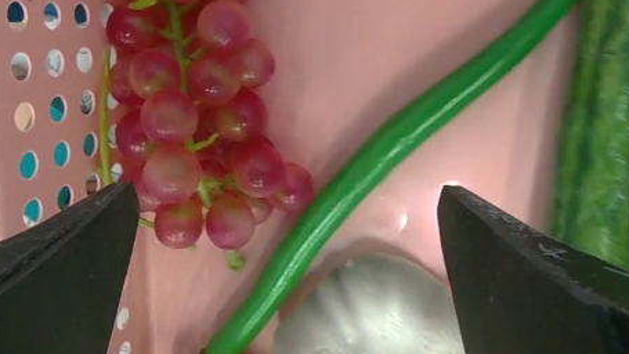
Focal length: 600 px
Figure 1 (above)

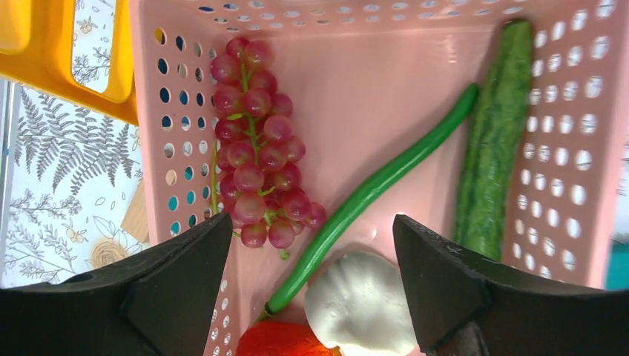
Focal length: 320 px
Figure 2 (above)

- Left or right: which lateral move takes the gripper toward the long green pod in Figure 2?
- Right.
